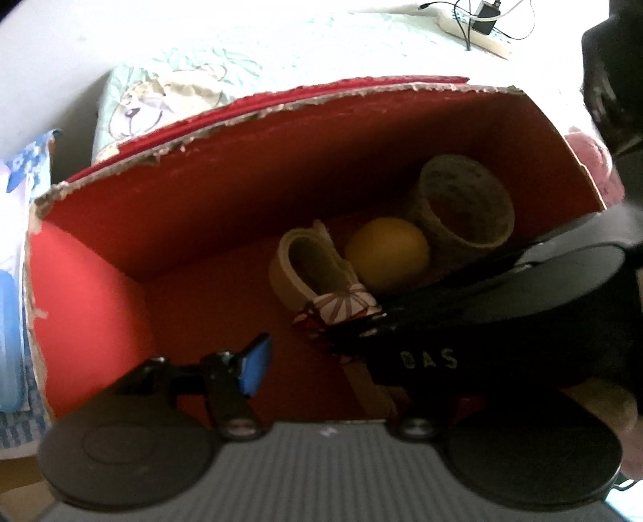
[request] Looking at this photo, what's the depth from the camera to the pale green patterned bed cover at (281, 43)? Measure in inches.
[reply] roughly 13.2 inches
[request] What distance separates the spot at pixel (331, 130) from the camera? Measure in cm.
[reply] roughly 13.8 centimeters
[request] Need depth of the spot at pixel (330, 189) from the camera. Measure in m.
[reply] roughly 0.196 meters
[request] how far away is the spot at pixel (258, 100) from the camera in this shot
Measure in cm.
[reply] roughly 11.0 centimeters
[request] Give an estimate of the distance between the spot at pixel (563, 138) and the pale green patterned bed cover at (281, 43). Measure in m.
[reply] roughly 0.378 meters
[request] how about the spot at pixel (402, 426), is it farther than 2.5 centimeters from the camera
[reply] yes
